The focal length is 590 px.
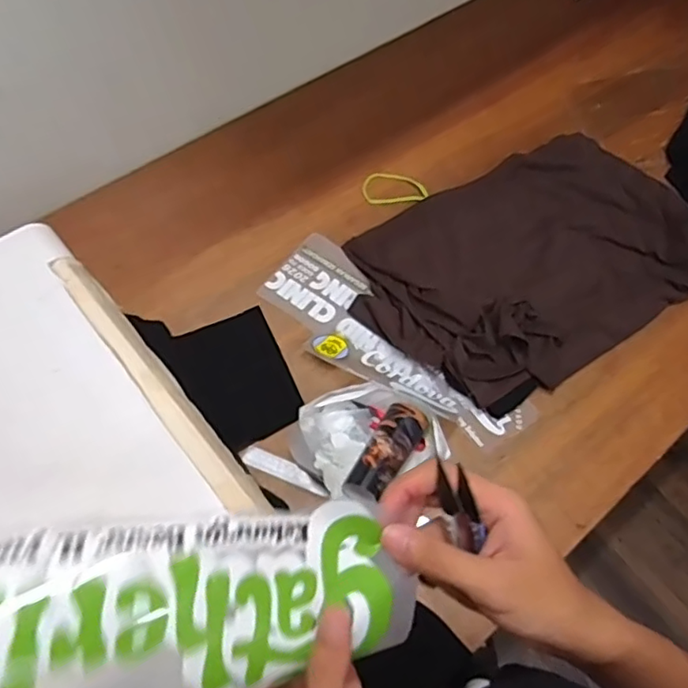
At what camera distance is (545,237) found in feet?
3.159

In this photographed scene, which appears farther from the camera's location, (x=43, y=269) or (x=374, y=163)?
(x=374, y=163)

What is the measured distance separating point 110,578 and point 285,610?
0.081 m

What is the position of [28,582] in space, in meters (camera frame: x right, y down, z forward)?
(-0.123, 0.094, 0.241)

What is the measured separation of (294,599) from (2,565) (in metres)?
0.124

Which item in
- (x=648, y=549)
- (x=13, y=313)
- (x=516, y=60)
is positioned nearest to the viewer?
(x=13, y=313)

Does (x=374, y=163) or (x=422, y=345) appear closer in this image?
(x=422, y=345)

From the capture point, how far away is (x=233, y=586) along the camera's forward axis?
0.273 meters

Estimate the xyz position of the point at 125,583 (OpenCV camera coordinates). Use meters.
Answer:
(-0.091, 0.101, 0.254)

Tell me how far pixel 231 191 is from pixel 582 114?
67.1 cm

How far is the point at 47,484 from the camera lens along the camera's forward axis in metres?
0.602

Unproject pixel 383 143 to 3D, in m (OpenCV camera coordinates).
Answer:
(0.075, -0.364, 1.100)

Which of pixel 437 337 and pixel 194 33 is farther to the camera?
pixel 194 33

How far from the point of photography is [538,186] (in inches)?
38.73

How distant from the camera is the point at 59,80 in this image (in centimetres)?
108.5

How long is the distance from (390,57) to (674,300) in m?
0.715

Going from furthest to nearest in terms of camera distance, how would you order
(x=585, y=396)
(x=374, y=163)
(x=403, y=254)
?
(x=374, y=163) → (x=403, y=254) → (x=585, y=396)

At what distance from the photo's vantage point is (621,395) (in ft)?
2.829

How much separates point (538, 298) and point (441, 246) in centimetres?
17.8

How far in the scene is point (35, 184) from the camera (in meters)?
1.135

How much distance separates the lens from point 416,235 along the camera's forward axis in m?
0.951

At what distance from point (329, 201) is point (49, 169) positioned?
0.522 meters

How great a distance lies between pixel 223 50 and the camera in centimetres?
110.5
